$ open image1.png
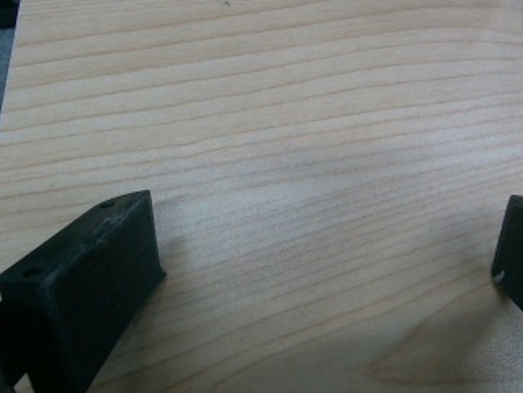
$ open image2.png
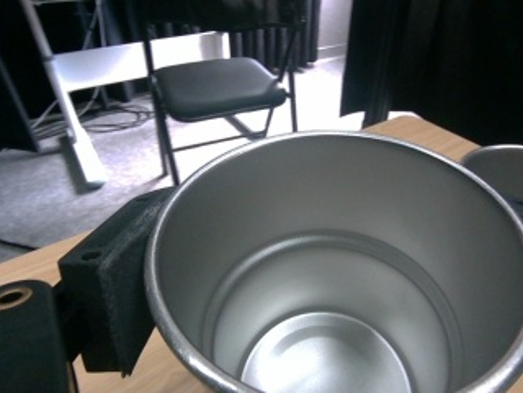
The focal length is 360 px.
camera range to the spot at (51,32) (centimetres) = 163.0
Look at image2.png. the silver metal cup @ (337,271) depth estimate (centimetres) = 10.8
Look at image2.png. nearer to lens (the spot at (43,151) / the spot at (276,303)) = spot at (276,303)
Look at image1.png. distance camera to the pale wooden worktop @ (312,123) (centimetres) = 11.5
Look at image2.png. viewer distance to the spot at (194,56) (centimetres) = 171.9
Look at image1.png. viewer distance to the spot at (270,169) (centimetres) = 10.9
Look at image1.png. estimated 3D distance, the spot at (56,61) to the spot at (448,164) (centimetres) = 14.0
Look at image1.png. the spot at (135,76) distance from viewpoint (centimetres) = 12.8
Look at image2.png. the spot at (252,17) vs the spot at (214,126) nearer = spot at (252,17)
